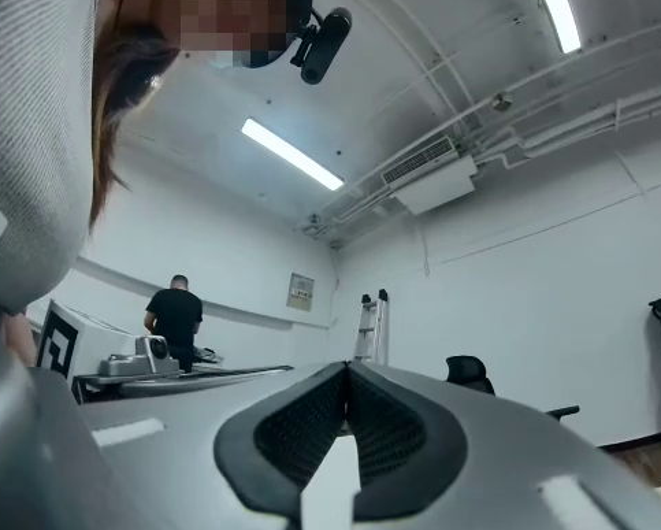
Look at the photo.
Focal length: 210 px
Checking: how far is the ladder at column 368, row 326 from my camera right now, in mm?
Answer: approx. 2735 mm
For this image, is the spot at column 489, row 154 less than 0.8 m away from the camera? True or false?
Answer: false
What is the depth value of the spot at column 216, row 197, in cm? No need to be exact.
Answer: approx. 275 cm
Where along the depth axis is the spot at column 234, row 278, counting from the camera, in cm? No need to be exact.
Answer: approx. 266 cm
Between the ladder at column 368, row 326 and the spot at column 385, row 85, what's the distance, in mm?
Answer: approx. 2896 mm
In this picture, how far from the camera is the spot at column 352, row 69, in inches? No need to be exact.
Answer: approx. 61 in
